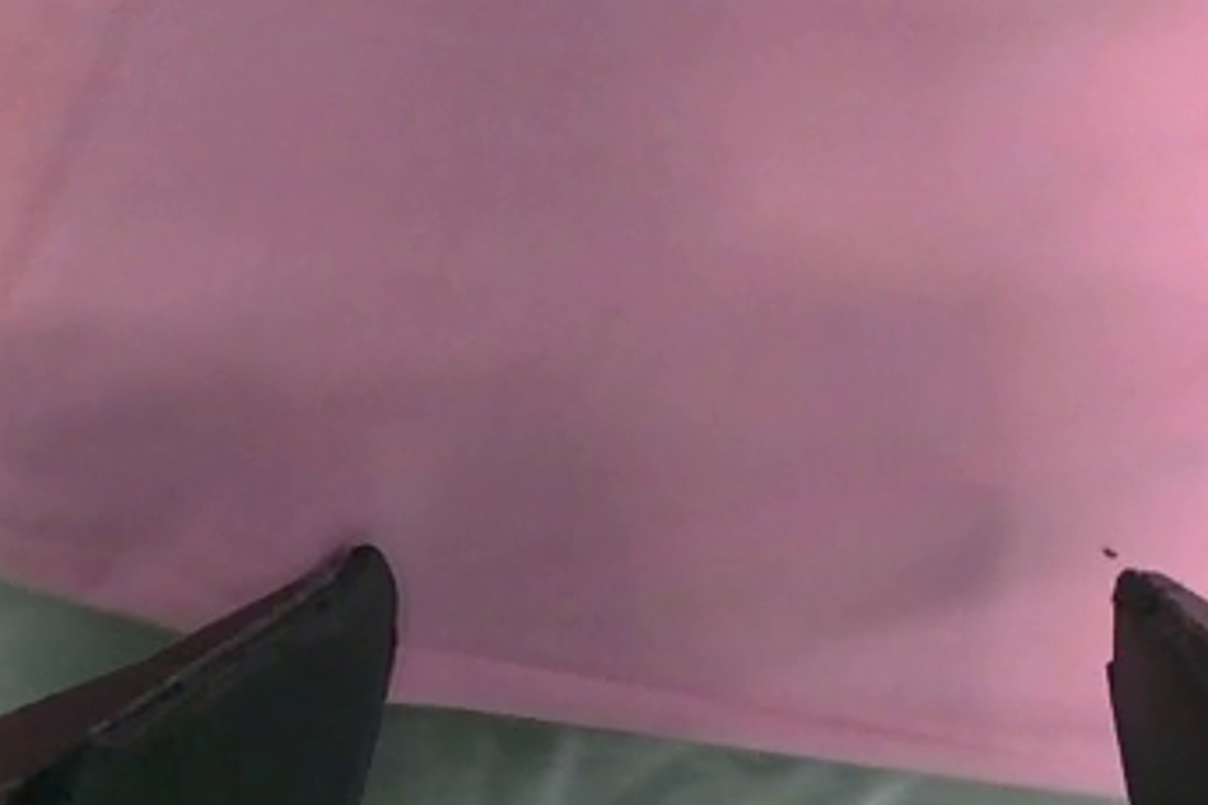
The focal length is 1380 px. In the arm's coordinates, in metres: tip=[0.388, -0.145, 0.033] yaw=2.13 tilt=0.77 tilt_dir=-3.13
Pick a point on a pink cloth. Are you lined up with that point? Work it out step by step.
Pink cloth: at (768, 124)
Where the gripper would land if lowered vertically: (671, 538)
Error right in the picture ≈ 0.012 m
Error up in the picture ≈ 0.049 m
Picture right, in the arm's axes = (cos(yaw), sin(yaw)) = (cos(2.13), sin(2.13)) = (-0.531, 0.848)
Picture up, in the arm's axes = (-sin(yaw), cos(yaw)) = (-0.848, -0.531)
Move = error right · picture right + error up · picture up = 0.012 · (-0.531, 0.848) + 0.049 · (-0.848, -0.531) = (-0.048, -0.016) m
Goal = tip + move = (0.388, -0.145) + (-0.048, -0.016) = (0.340, -0.161) m
Distance to move = √((-0.048)² + (-0.016)²) = 0.051 m
Lined up (within 0.02 m)? 0.051 ≥ 0.02, so no
